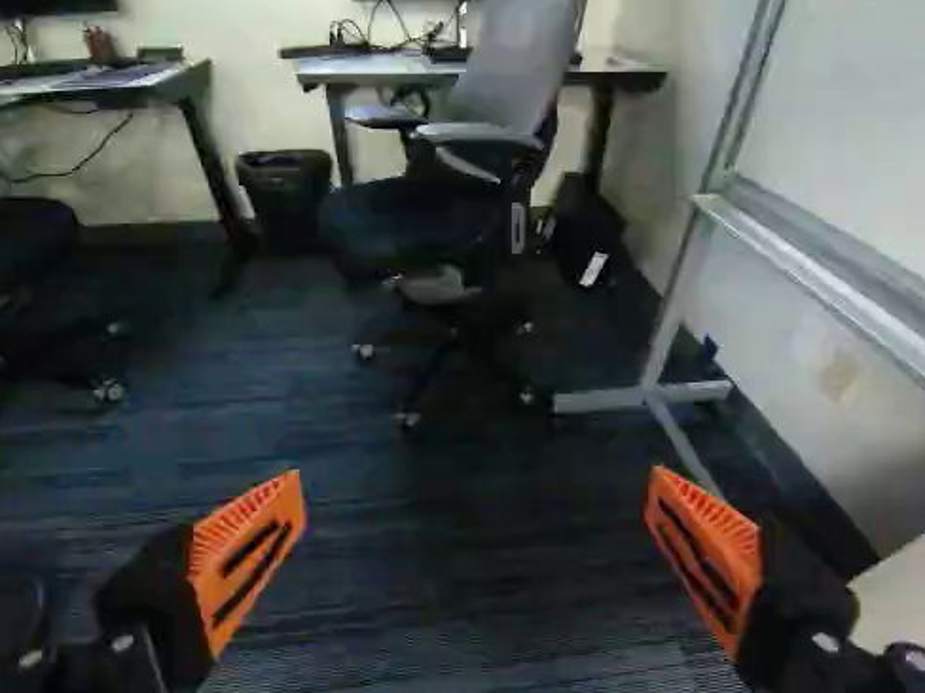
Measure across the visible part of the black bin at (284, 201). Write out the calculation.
Physical size ≈ 43.8 cm
Endpoints: (284, 150), (284, 254)
Size in pixels = 254 - 150 = 104 px
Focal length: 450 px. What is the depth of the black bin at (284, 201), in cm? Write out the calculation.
Distance = focal length × physical size / size in pixels = 450 × 43.8 / 104 = 189.5 cm
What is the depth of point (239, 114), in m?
1.900
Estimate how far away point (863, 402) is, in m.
0.938
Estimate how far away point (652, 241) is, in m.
1.763
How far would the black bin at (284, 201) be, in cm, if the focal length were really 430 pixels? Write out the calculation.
Distance = focal length × physical size / size in pixels = 430 × 43.8 / 104 = 181.1 cm
